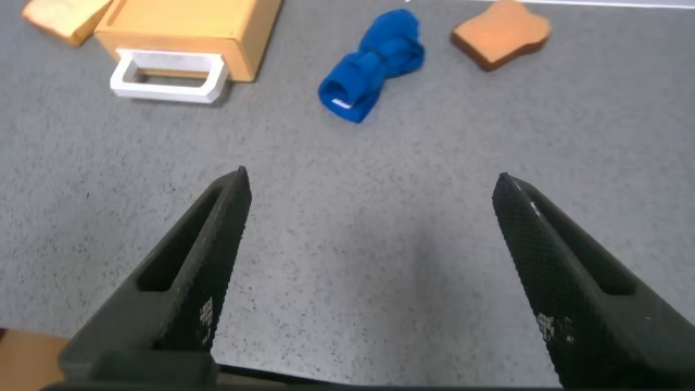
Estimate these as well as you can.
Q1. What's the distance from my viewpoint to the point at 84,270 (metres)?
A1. Approx. 0.388 metres.

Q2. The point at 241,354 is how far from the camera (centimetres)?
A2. Approx. 34.1 centimetres.

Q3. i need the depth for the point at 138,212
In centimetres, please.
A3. Approx. 41.5 centimetres.

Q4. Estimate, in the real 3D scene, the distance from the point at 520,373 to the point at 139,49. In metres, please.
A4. Approx. 0.576 metres.

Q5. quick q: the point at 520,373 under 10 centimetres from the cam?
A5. No.

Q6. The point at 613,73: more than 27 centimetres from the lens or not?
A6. Yes.

